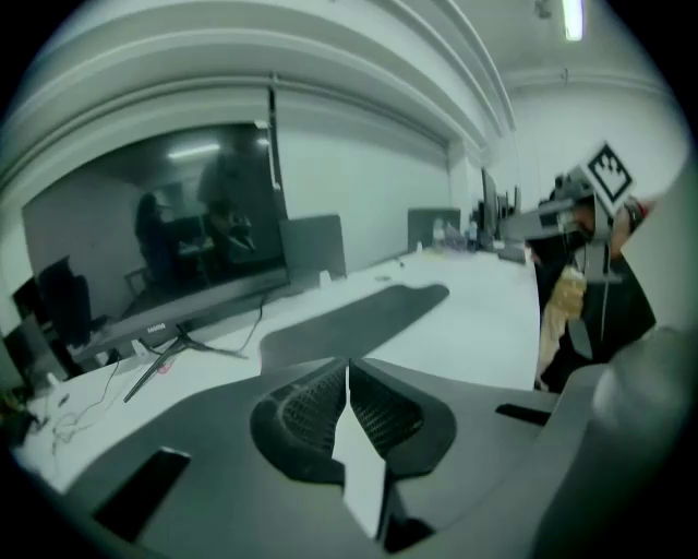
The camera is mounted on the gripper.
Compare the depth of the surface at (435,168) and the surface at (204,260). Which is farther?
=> surface at (435,168)
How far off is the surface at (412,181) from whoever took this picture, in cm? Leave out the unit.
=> 117.6
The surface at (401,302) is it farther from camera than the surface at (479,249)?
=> No.
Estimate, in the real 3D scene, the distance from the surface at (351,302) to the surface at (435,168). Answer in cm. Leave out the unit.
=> 168.1
